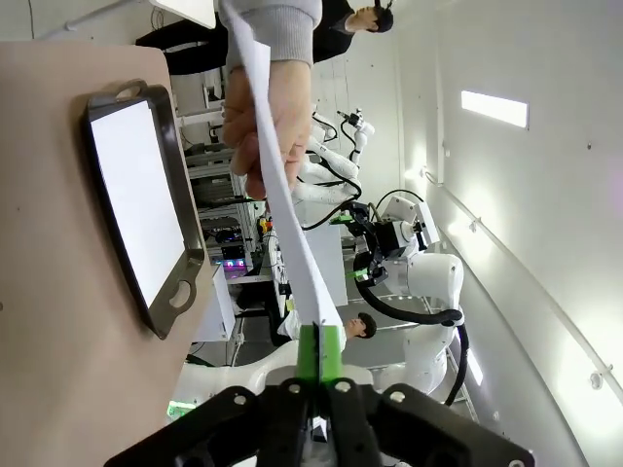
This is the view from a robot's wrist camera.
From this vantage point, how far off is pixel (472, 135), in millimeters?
That's 3071 millimeters.
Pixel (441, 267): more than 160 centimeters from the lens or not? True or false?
false
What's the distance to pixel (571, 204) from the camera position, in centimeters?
It's 185.0 centimeters away.
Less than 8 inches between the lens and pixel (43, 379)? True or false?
false
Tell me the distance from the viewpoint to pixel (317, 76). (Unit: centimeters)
485.3 centimeters from the camera.
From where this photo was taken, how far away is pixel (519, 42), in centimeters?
Its depth is about 202.4 centimeters.
